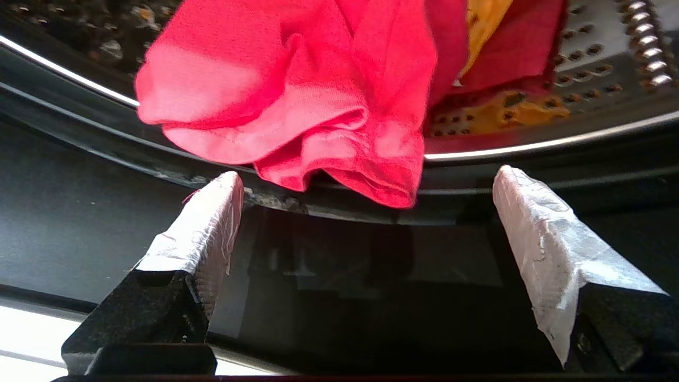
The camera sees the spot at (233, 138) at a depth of 5.5 inches.
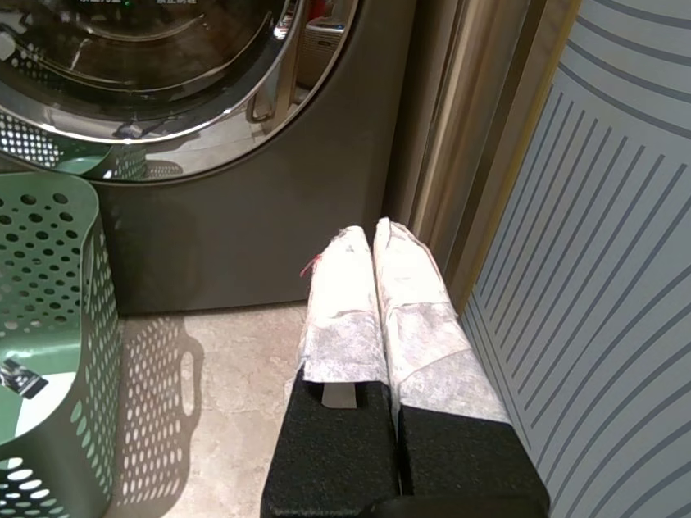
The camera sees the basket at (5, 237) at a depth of 27.4 inches.
